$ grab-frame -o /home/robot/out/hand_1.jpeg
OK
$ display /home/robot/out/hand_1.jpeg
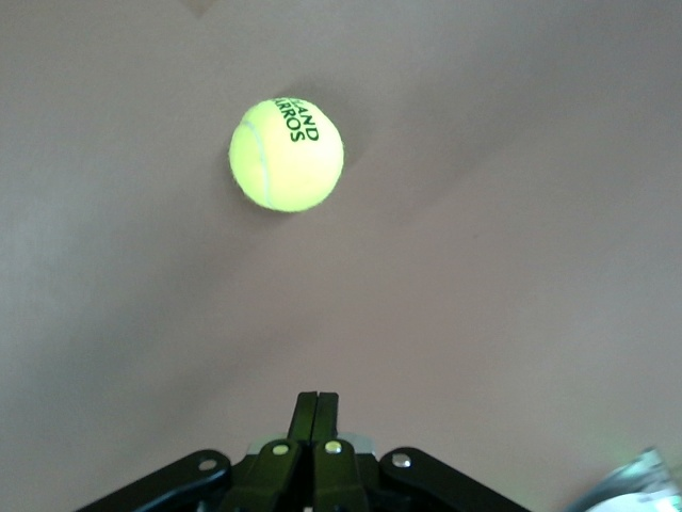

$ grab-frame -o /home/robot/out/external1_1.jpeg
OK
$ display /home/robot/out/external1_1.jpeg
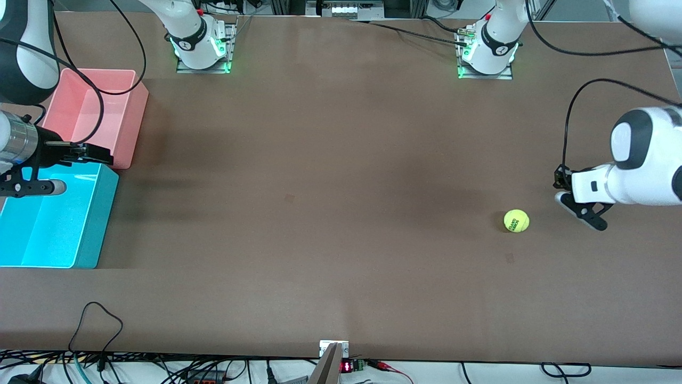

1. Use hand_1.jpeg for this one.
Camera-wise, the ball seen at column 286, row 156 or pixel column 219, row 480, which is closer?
That's pixel column 219, row 480.
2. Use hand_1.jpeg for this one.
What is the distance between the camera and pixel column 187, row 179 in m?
Looks like 0.28 m.
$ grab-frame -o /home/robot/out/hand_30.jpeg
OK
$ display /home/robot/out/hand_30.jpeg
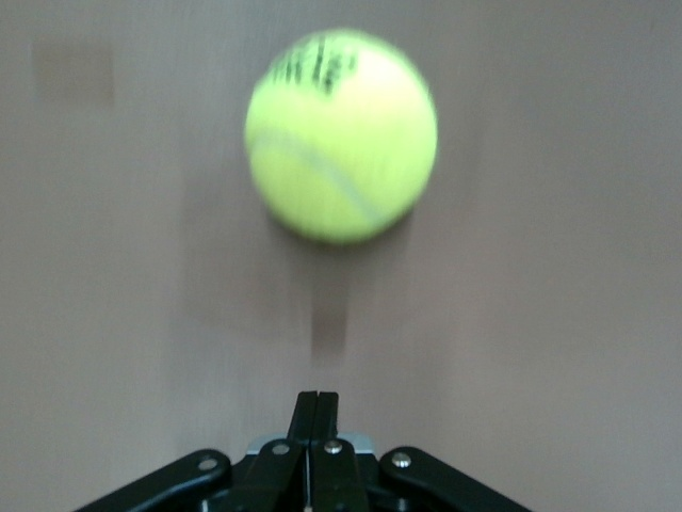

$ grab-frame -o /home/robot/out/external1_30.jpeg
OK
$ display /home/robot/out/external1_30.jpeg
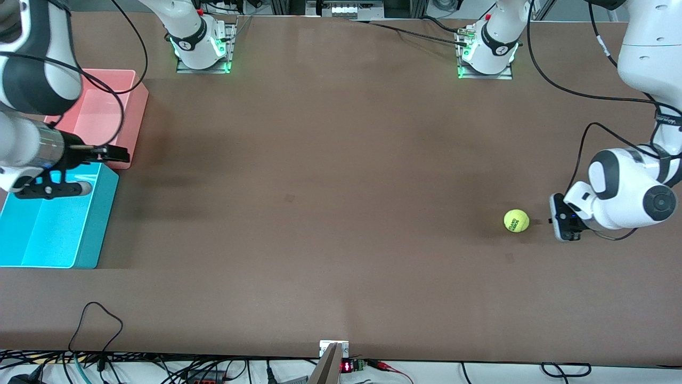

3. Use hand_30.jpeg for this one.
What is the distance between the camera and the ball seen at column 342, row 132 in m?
Its depth is about 0.13 m.
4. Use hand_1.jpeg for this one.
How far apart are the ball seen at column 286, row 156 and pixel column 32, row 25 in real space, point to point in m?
They're about 0.16 m apart.
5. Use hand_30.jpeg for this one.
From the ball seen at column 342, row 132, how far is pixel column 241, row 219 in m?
They're about 0.06 m apart.
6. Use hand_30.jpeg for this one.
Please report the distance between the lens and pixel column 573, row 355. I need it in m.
Depth: 0.20 m.
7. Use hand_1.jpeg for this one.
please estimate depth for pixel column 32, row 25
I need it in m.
It's roughly 0.23 m from the lens.
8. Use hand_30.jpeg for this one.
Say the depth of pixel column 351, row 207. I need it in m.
Its depth is about 0.14 m.
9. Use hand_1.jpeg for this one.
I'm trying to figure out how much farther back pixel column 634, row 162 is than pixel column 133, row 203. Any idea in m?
0.08 m farther.
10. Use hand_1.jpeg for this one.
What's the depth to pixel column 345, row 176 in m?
0.30 m, roughly.
